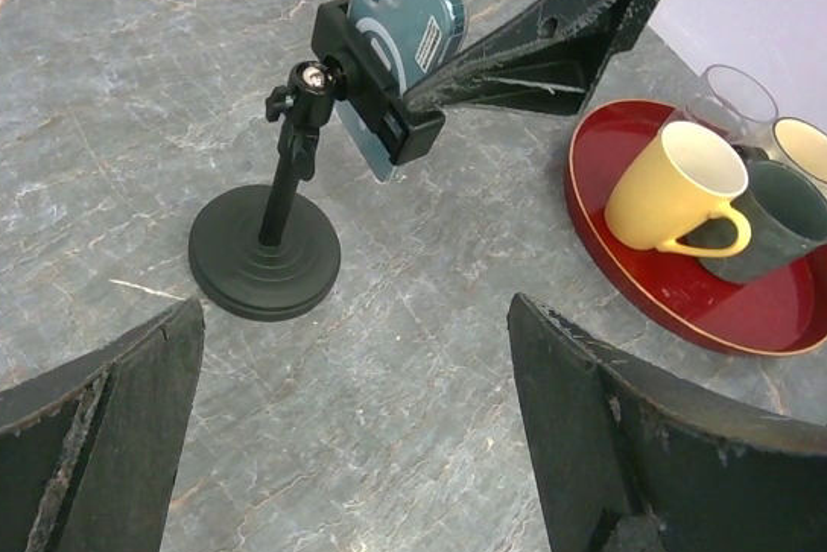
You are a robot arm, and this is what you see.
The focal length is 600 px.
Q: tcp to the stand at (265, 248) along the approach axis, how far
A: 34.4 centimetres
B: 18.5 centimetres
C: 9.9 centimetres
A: B: 18.5 centimetres
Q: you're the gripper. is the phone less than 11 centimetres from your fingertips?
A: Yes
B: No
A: B: No
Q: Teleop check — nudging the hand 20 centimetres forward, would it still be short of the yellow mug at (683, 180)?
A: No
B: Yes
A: B: Yes
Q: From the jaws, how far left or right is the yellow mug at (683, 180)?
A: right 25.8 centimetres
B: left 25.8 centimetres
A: A: right 25.8 centimetres
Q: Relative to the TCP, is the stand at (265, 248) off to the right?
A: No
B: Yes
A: A: No
